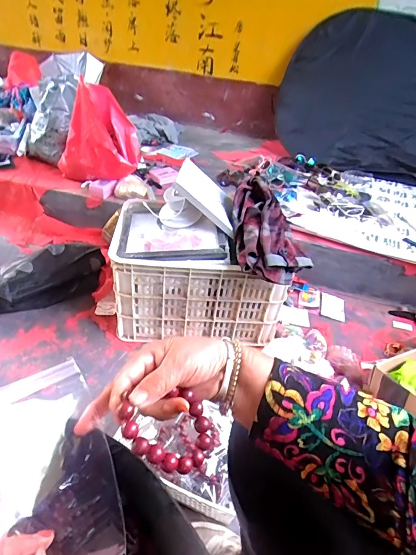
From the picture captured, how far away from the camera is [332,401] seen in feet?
1.096

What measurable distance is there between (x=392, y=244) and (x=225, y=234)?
0.761 m

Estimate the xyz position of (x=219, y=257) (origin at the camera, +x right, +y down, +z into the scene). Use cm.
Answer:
(3.0, -5.3, 91.8)

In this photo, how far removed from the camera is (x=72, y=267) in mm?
1185

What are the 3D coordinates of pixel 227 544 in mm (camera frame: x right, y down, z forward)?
(35, 475, 624)

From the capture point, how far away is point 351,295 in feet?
4.450

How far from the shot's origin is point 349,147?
1.993m

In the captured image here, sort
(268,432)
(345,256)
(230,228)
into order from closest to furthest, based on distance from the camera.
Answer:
(268,432), (230,228), (345,256)

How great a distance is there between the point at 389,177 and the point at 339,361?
49.89 inches

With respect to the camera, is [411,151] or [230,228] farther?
[411,151]

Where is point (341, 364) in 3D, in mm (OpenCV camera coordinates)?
(394, 258, 1038)

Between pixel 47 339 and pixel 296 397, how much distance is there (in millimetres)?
929

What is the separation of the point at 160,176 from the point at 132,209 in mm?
600

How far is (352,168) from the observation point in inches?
75.48

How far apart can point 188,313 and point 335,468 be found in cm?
74.0

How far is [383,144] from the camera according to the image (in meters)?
1.920

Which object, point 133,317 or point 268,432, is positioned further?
point 133,317

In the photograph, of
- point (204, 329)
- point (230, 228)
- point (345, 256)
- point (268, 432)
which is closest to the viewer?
point (268, 432)

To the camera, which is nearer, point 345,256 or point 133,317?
point 133,317

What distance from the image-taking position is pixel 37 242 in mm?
1459

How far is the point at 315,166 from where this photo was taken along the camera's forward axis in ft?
6.204

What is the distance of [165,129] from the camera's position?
2188mm

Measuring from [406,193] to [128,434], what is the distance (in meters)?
1.888
